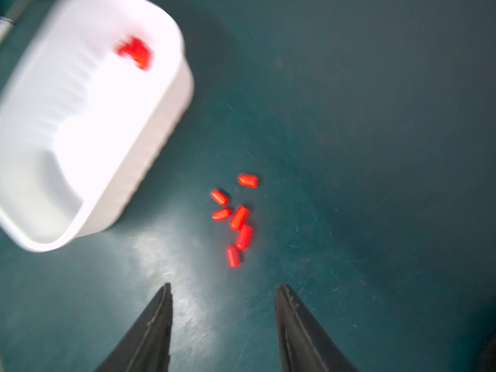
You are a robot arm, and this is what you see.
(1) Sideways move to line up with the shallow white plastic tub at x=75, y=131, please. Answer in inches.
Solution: left 7.9 in
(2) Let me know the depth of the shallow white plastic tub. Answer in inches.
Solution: 11.5 in
